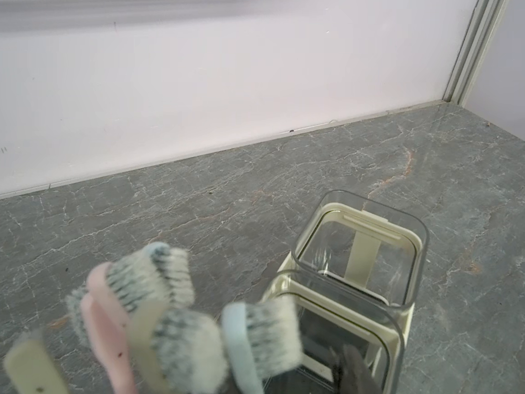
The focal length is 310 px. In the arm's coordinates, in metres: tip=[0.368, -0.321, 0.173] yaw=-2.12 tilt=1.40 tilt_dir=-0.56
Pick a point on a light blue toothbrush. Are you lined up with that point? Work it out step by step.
Light blue toothbrush: pixel (244, 363)
Spot straight below the gripper: (284, 366)
Gap right in the image ≈ -0.011 m
Gap up in the image ≈ -0.011 m
Image right, in the arm's axes = (cos(yaw), sin(yaw)) = (cos(-2.12), sin(-2.12)) = (-0.522, -0.853)
Image up, in the arm's axes = (-sin(yaw), cos(yaw)) = (0.853, -0.522)
Move = gap right × image right + gap up × image up = -0.011 × (-0.522, -0.853) + (-0.011) × (0.853, -0.522) = (-0.004, 0.015) m
Goal = tip + move = (0.368, -0.321) + (-0.004, 0.015) = (0.364, -0.306) m
Distance to move = √((-0.004)² + 0.015²) = 0.016 m
Lined up (within 0.02 m)? 0.016 < 0.02, so yes
